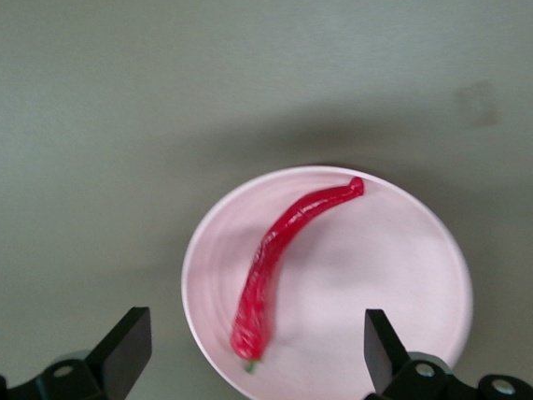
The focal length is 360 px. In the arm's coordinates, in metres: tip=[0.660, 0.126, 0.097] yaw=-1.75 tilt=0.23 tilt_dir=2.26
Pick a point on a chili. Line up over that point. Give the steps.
Chili: pixel (264, 262)
Going straight down, the gripper lands at: (285, 238)
Error right in the image ≈ -0.014 m
Error up in the image ≈ -0.017 m
Image right, in the arm's axes = (cos(yaw), sin(yaw)) = (cos(-1.75), sin(-1.75)) = (-0.178, -0.984)
Image up, in the arm's axes = (-sin(yaw), cos(yaw)) = (0.984, -0.178)
Move = error right · image right + error up · image up = -0.014 · (-0.178, -0.984) + (-0.017) · (0.984, -0.178) = (-0.014, 0.017) m
New position = tip + move = (0.660, 0.126) + (-0.014, 0.017) = (0.646, 0.143) m
Length of the move = √((-0.014)² + 0.017²) = 0.022 m
Lined up to begin with (within 0.02 m)? 0.022 ≥ 0.02, so no
